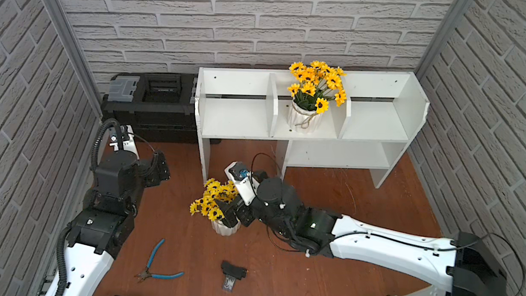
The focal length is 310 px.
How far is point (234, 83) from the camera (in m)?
0.87
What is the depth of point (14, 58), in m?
0.77
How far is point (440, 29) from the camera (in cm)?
97.4
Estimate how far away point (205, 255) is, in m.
0.88
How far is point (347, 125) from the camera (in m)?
0.79
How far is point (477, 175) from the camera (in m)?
0.86
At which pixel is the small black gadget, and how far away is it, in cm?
(232, 274), 83.5 cm
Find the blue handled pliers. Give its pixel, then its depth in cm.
(146, 274), 84.0 cm
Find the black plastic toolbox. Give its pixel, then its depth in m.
(154, 107), 1.010 m
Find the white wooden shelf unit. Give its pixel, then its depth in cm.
(380, 111), 90.2 cm
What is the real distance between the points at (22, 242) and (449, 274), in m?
0.95
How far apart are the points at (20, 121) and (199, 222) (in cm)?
55.4
